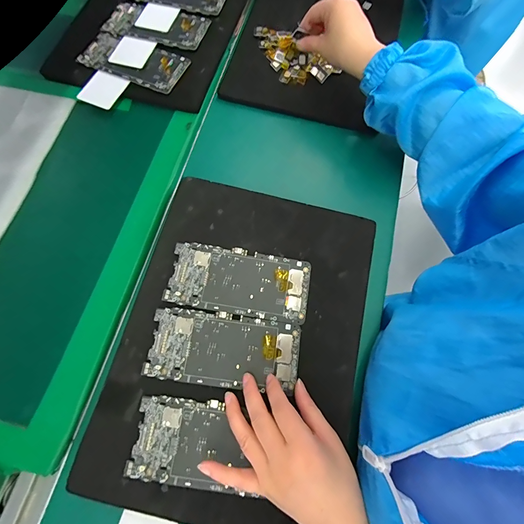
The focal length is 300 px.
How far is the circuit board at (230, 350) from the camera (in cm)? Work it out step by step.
Edge pixels: (152, 342), (297, 362)
Physical span ≈ 15.3 cm
Apparent span = √((297 − 152)² + (362 − 342)²) = 146 px
Depth = focal length × physical span / apparent span = 300 × 15.3 / 146 = 31.4 cm
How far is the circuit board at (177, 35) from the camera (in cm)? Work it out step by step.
Edge pixels: (108, 18), (204, 36)
Physical span ≈ 15.3 cm
Apparent span = √((204 − 108)² + (36 − 18)²) = 98 px
Depth = focal length × physical span / apparent span = 300 × 15.3 / 98 = 46.8 cm
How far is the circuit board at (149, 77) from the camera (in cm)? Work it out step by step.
Edge pixels: (87, 46), (180, 78)
Physical span ≈ 14.6 cm
Apparent span = √((180 − 87)² + (78 − 46)²) = 98 px
Depth = focal length × physical span / apparent span = 300 × 14.6 / 98 = 44.7 cm
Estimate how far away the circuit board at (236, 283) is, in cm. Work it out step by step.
Edge pixels: (172, 271), (308, 293)
Physical span ≈ 15.4 cm
Apparent span = √((308 − 172)² + (293 − 271)²) = 138 px
Depth = focal length × physical span / apparent span = 300 × 15.4 / 138 = 33.5 cm
